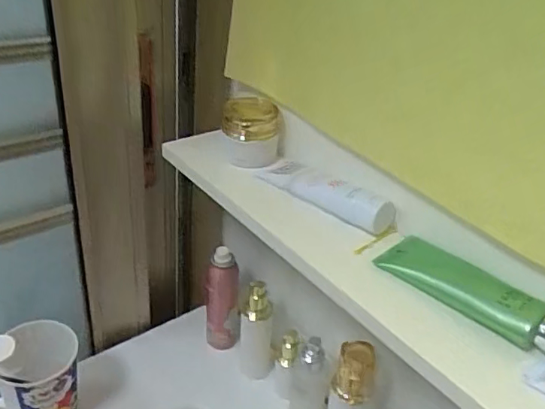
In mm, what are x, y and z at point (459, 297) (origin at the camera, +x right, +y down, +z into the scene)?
(145, 72, 411)

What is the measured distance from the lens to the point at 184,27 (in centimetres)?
73.5

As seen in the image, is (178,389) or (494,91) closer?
(494,91)

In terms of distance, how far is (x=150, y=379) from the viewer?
0.73 metres

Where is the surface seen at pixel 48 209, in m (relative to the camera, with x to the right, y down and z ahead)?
(-0.262, 0.006, 0.622)

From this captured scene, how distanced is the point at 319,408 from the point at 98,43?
491 mm

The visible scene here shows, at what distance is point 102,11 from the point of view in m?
0.53

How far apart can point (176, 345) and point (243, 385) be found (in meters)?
0.12

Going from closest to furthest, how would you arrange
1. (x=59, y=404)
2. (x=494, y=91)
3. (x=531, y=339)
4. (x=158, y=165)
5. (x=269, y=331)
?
(x=531, y=339) < (x=494, y=91) < (x=59, y=404) < (x=158, y=165) < (x=269, y=331)

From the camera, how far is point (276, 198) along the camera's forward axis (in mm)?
530

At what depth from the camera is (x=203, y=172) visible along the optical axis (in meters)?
0.57

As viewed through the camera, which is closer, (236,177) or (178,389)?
(236,177)

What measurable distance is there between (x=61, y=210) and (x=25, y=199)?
45mm

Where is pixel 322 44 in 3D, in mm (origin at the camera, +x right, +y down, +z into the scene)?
(42, -133, 444)

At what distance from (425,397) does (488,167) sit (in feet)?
0.93

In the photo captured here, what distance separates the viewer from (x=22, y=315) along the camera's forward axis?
2.127 ft

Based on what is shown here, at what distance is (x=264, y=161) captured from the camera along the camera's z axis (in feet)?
1.90

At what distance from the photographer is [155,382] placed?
0.73 m

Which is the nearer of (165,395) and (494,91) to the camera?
(494,91)

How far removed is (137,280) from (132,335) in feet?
0.28

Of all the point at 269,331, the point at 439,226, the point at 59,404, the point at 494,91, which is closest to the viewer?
the point at 439,226

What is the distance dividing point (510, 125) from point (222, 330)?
45.6 centimetres

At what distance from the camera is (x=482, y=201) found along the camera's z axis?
2.321 feet
